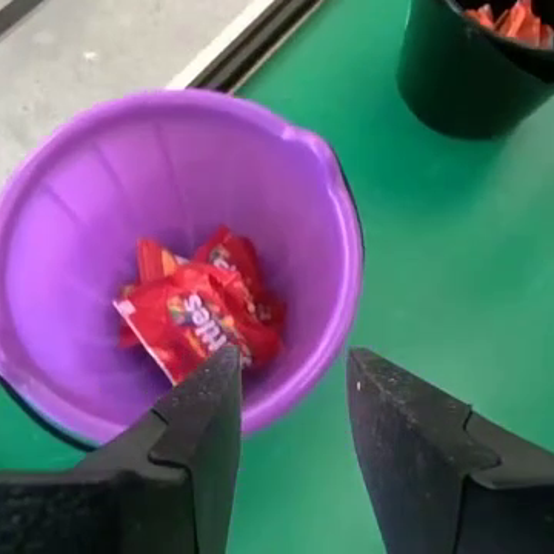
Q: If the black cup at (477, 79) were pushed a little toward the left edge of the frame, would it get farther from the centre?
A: no
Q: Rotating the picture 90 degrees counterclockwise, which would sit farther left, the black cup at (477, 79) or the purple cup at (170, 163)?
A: the black cup
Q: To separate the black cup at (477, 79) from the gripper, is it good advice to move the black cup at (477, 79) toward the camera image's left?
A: no
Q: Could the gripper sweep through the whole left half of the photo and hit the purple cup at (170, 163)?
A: yes
